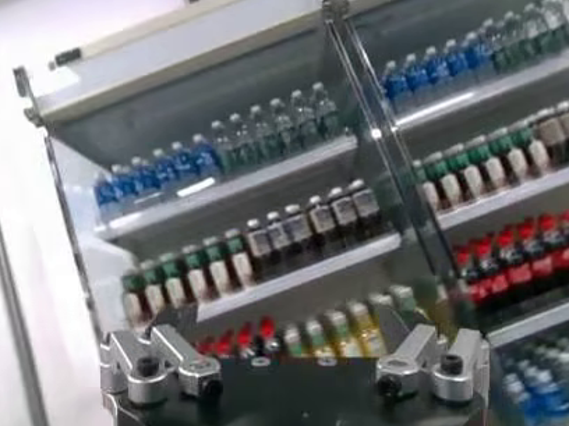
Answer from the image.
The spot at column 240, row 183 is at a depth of 1473 mm.
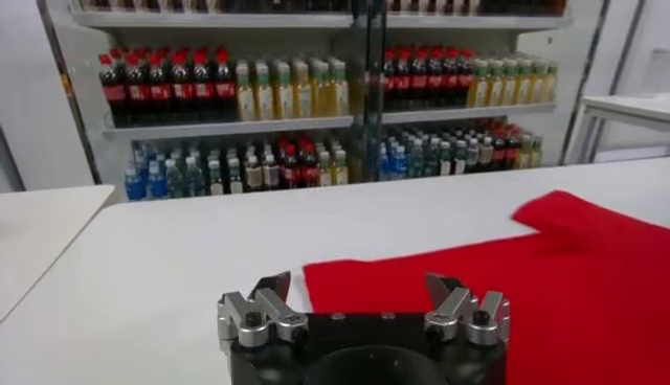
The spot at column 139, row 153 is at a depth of 1382 mm.
